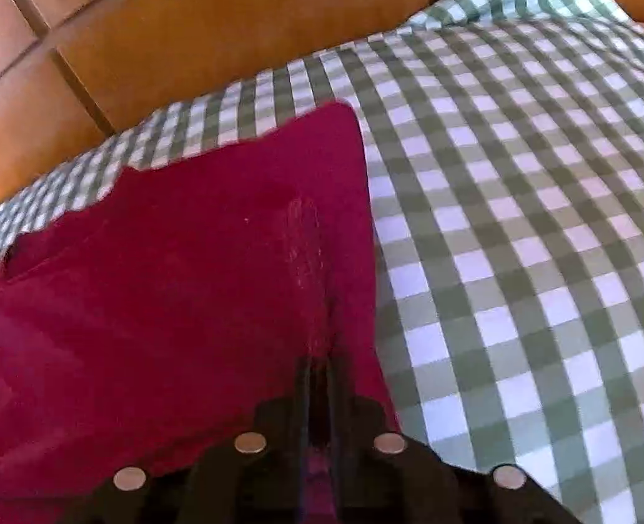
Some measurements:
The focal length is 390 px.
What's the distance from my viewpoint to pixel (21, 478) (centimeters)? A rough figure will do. 13 centimetres.
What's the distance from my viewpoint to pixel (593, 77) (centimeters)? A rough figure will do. 22 centimetres.
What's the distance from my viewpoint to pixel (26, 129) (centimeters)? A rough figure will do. 35 centimetres.
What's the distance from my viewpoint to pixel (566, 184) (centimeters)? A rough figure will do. 18 centimetres.
